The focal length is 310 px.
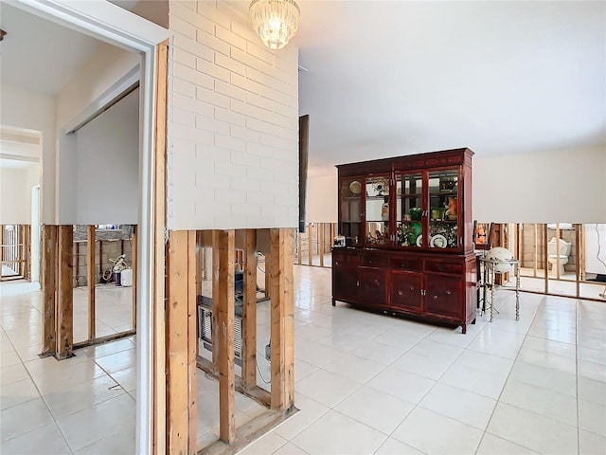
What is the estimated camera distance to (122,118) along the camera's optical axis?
366 centimetres

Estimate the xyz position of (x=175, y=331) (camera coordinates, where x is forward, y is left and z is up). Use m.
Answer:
(1.72, 0.70, -0.57)

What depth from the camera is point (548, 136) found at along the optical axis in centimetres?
462

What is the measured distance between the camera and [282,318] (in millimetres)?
2295

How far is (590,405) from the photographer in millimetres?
2400

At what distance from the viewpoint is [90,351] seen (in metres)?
3.48

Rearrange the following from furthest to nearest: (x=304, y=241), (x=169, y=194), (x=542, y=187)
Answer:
(x=304, y=241) → (x=542, y=187) → (x=169, y=194)

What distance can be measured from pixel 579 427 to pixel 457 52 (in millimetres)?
2791

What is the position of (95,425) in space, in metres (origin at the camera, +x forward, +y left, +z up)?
(2.21, 1.46, -1.39)

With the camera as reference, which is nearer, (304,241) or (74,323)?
(74,323)

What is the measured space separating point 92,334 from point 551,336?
5502mm

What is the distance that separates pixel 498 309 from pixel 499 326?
37.8 inches

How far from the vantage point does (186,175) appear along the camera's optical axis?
175 centimetres

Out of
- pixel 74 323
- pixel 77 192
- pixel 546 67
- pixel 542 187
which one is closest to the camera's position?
pixel 546 67

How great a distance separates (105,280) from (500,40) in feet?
26.6

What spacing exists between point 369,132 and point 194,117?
3.27 meters

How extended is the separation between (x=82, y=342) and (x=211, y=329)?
5.97 feet

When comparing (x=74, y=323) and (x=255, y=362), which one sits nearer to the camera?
(x=255, y=362)

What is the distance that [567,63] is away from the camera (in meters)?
2.54

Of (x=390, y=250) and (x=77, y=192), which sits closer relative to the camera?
(x=77, y=192)

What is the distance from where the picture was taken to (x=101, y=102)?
2.51 m

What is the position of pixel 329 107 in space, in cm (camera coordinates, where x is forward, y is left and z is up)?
(360, -31, 137)

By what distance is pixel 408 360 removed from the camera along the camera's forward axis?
3166mm
